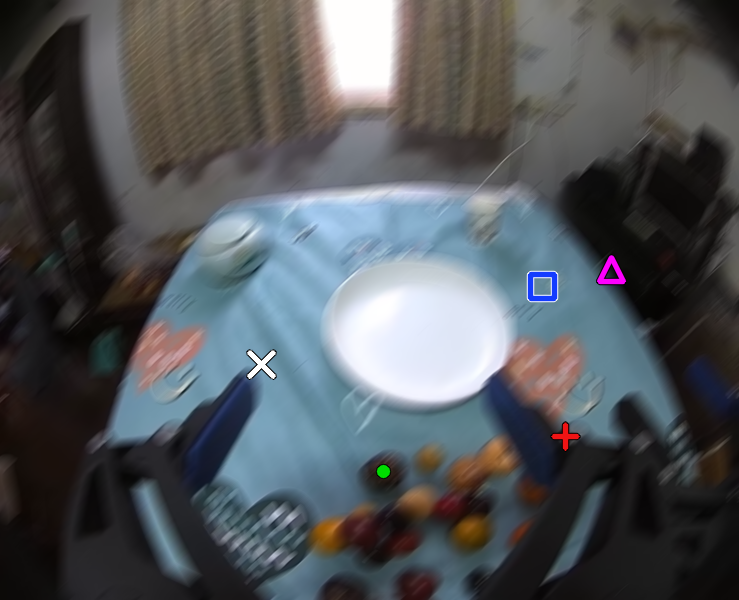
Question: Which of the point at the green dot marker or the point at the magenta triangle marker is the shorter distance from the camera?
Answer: the point at the green dot marker

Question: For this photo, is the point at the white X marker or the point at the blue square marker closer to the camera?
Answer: the point at the white X marker

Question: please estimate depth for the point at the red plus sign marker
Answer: 6.1 centimeters

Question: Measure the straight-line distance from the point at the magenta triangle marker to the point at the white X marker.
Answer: 150.9 centimeters

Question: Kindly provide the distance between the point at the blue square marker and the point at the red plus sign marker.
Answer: 45.7 centimeters

